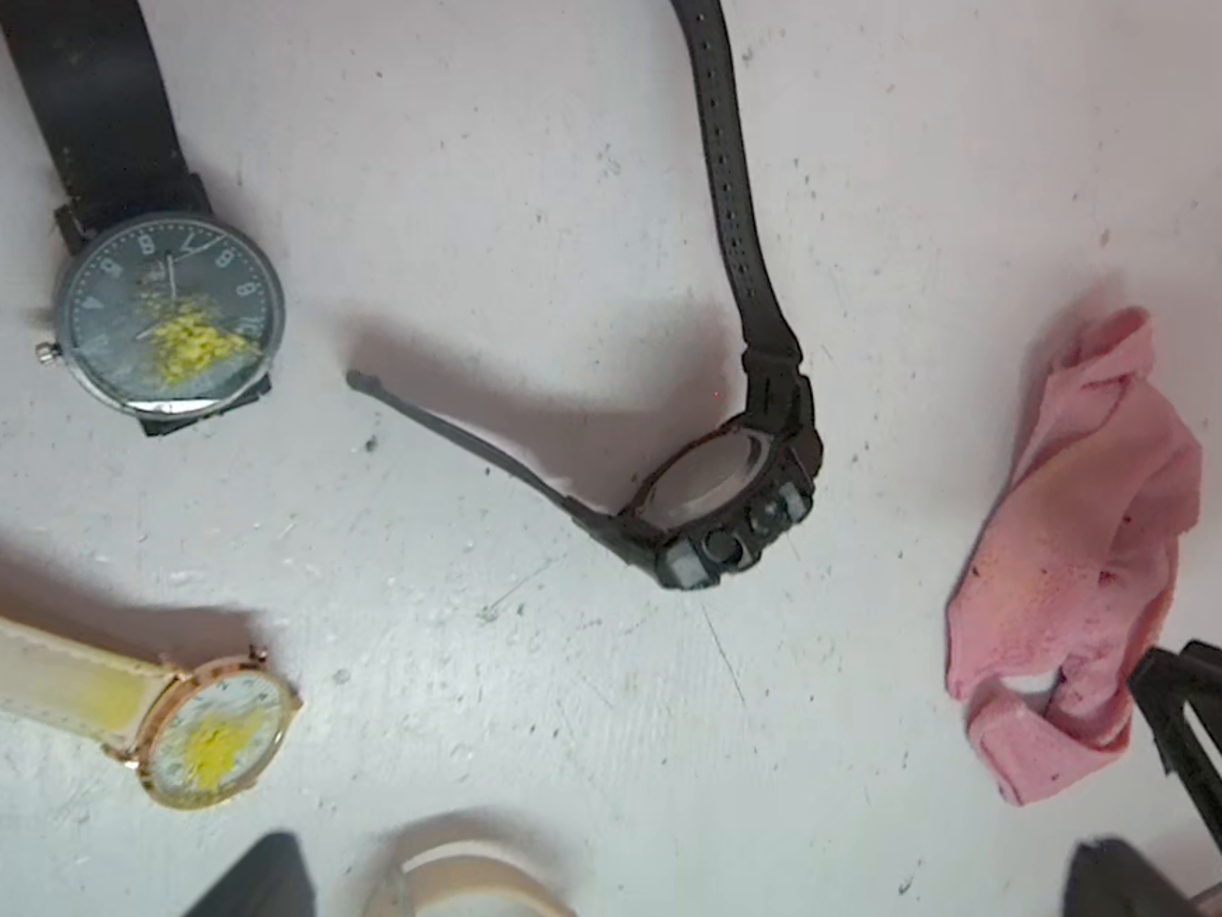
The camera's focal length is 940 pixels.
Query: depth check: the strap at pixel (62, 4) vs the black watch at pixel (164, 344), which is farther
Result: the black watch
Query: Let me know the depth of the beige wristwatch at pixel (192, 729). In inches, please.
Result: about 7.7 inches
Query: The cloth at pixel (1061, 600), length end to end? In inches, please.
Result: about 7.4 inches
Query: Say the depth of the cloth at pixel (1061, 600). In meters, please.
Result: about 0.362 meters
